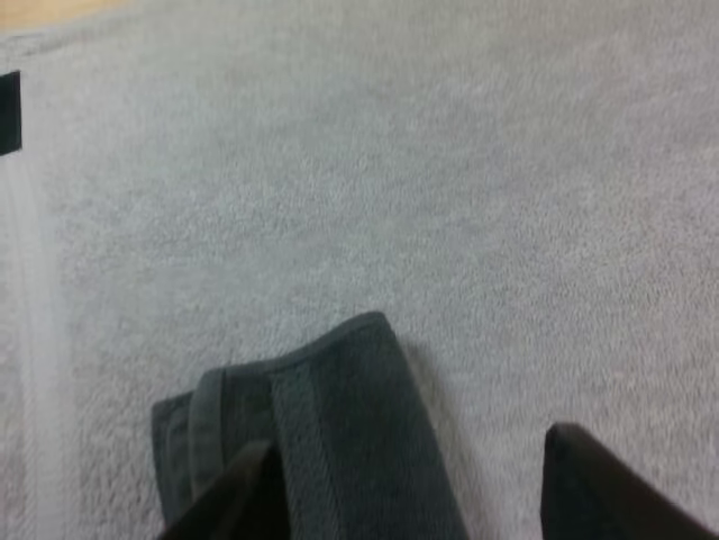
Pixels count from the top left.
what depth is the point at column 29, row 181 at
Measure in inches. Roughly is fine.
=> 14 in.
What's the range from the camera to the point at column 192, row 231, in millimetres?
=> 333 mm.
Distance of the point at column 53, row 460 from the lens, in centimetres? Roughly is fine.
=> 31 cm.
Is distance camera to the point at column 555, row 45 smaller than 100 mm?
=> No.
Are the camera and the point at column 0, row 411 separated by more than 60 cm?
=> No.
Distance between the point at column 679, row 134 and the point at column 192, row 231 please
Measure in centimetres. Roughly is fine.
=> 24 cm.
